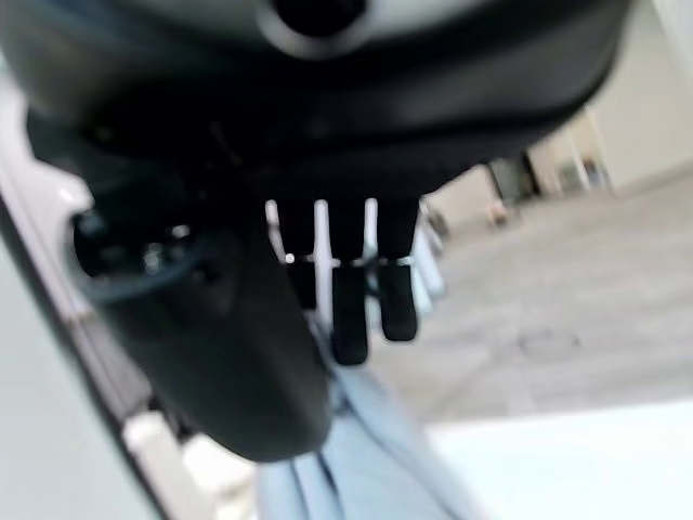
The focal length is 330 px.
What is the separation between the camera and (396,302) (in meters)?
0.121

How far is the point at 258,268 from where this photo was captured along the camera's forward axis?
0.060m

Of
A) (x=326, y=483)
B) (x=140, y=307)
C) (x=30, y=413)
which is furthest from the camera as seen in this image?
(x=30, y=413)

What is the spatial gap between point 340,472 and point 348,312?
5.1 cm

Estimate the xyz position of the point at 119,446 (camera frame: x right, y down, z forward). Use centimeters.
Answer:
(-14.4, 11.2, 20.7)

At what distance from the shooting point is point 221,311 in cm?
5.4

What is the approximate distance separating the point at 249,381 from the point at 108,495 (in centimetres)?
21.3

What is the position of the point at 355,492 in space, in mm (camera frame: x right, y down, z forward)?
(3, 70, 104)

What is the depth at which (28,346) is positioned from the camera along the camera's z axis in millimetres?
174

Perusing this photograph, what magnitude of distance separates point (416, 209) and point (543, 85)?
0.209 feet

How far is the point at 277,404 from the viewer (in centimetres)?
6.9

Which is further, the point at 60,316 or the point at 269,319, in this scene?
the point at 60,316

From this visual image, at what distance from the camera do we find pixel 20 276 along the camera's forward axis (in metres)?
0.175

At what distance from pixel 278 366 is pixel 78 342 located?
0.659 ft

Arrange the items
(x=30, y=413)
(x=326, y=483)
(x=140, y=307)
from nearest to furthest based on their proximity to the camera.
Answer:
(x=140, y=307) → (x=326, y=483) → (x=30, y=413)

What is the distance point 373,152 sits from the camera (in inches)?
2.29

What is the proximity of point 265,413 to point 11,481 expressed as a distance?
0.601 ft

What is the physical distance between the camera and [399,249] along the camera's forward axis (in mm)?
120

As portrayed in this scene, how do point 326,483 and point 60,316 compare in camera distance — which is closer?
point 326,483

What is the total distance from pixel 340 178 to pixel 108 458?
23.9 centimetres

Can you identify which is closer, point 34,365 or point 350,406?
point 350,406

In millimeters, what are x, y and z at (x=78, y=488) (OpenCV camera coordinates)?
(-150, 121, 180)

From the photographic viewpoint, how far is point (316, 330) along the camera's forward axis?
0.386 ft
